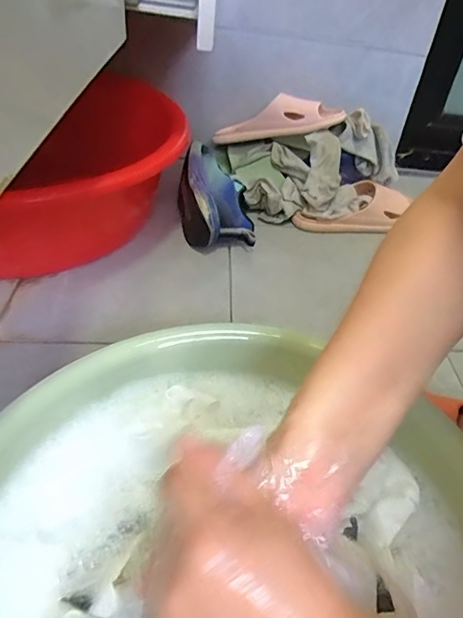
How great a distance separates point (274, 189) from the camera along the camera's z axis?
786 mm

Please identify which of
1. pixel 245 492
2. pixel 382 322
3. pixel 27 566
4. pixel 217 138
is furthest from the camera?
pixel 217 138

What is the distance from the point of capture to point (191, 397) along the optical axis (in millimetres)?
396

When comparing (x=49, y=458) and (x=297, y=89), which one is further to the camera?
(x=297, y=89)

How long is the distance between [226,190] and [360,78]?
404 mm

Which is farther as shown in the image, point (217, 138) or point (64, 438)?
point (217, 138)

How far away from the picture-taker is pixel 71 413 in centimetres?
37.1

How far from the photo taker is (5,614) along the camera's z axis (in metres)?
0.291

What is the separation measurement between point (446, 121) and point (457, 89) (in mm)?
74

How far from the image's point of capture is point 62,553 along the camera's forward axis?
1.043ft

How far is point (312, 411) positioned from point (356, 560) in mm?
119

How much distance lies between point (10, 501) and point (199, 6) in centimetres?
52.6

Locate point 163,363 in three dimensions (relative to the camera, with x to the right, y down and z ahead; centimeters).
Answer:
(-6.0, 4.8, 40.7)

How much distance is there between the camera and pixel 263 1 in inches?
30.79

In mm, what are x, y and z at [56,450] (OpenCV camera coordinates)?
(-134, 108, 363)

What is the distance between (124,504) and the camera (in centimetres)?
34.7

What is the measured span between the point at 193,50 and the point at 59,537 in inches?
30.64

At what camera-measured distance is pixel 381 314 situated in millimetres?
271

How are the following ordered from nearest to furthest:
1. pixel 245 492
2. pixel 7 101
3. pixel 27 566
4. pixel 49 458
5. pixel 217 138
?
pixel 245 492
pixel 27 566
pixel 49 458
pixel 7 101
pixel 217 138

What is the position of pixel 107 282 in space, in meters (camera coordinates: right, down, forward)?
(-0.183, -0.040, 0.679)

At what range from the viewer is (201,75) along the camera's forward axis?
0.832m

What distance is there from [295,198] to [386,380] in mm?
613

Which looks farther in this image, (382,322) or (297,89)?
(297,89)
